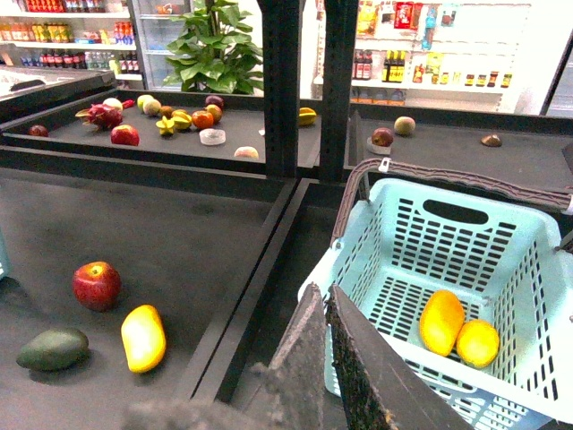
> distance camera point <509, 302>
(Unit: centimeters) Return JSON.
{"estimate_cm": 56.1}
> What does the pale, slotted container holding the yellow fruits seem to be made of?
It seems to be made of plastic.
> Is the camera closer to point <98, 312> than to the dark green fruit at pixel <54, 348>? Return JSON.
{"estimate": false}
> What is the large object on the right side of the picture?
It is a pale blue shopping basket with slotted sides.
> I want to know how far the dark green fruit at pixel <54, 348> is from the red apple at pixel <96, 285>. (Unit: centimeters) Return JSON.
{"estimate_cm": 11.4}
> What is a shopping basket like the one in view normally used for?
It is used for carrying items while shopping in a store.
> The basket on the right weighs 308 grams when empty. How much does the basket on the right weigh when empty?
308 grams
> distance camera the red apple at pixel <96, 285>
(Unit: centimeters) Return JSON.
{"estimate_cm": 59.6}
